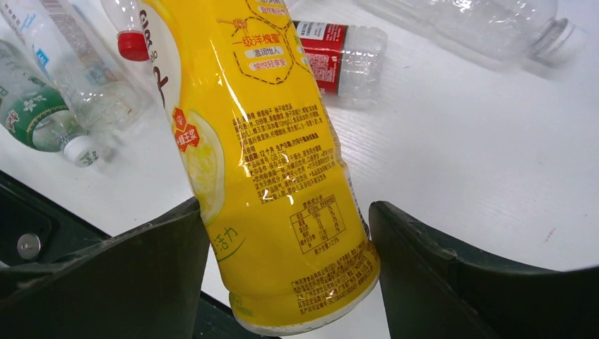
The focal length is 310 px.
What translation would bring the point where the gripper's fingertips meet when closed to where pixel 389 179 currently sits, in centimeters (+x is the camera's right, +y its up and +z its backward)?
(9.4, 0.7, -15.4)

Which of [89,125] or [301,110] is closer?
[301,110]

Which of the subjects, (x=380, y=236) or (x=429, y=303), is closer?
(x=429, y=303)

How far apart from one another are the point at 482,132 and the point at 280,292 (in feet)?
0.913

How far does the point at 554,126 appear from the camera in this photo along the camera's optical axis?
0.285m

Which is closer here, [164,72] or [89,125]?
[164,72]

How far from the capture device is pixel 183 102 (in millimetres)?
104

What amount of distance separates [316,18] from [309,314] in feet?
1.000

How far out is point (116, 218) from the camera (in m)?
0.342

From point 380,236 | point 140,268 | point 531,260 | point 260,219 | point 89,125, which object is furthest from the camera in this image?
point 89,125

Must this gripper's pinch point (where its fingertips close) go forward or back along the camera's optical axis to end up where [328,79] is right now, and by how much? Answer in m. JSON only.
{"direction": "forward", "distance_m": 0.115}

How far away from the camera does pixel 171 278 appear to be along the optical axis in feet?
0.312

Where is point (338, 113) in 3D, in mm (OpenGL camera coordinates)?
(42, 56, -314)

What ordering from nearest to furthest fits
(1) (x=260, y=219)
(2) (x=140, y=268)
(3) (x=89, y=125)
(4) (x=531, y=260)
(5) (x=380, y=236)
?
(2) (x=140, y=268)
(1) (x=260, y=219)
(5) (x=380, y=236)
(4) (x=531, y=260)
(3) (x=89, y=125)

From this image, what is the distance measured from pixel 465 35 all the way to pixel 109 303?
352mm

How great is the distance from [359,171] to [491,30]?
189 millimetres

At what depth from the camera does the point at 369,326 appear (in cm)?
29.8

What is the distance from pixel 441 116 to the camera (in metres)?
0.299

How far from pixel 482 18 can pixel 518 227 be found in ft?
0.676

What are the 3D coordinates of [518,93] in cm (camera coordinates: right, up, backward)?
(21.3, 7.2, -29.0)

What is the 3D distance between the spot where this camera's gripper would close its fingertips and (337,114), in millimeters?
185

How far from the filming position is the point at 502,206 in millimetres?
287

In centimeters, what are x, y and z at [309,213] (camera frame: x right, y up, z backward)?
(0.4, -1.5, -10.1)

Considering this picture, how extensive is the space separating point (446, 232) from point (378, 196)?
7.3 cm

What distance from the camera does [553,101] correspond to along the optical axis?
28.6 cm

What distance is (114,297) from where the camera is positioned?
0.216 ft

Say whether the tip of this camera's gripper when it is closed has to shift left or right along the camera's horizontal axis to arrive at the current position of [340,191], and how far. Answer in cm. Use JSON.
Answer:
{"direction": "right", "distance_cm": 1.8}
